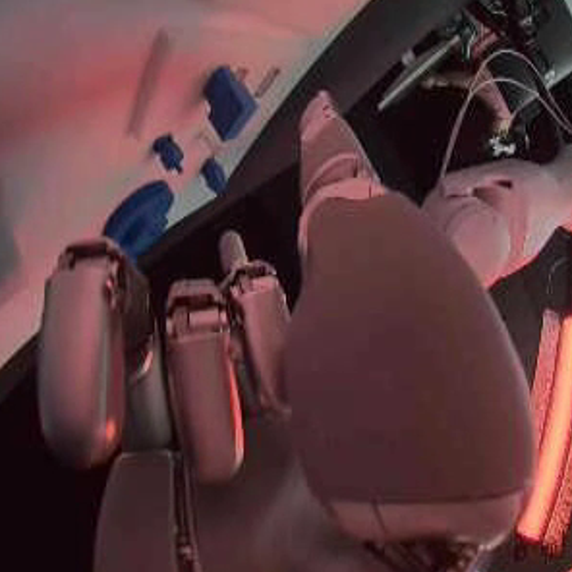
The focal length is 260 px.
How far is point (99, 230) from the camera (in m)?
0.15
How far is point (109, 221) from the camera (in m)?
0.15
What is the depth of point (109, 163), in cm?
11.0
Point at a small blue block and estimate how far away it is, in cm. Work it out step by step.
Pixel: (230, 101)
Opposite edges: (208, 118), (245, 86)
Apparent size = sqrt((245 - 208)**2 + (118 - 86)**2) = 49 px
Real size ~ 2.3 cm
Depth = focal length * real size / apparent size = 260 * 2.3 / 49 = 12.2 cm
